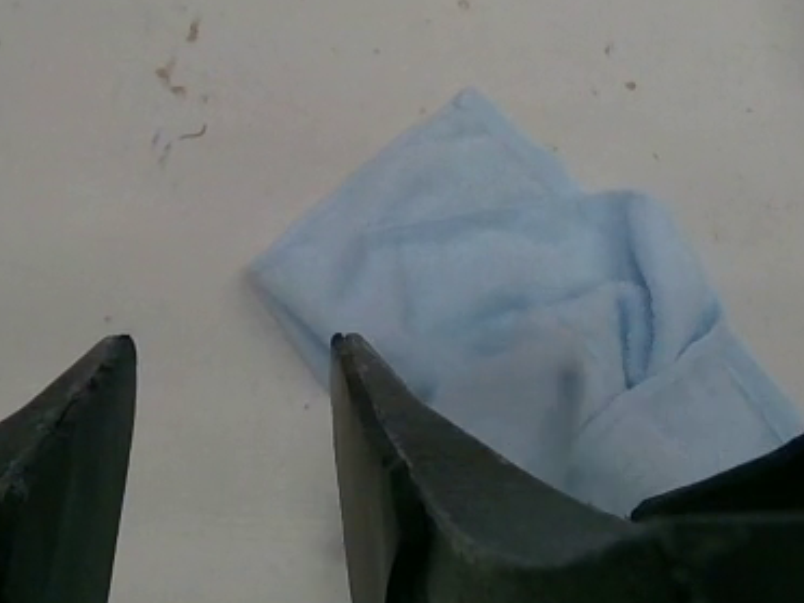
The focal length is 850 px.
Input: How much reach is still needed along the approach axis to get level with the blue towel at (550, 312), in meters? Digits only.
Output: 0.160
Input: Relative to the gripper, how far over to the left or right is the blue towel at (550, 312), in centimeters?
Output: right by 14.3
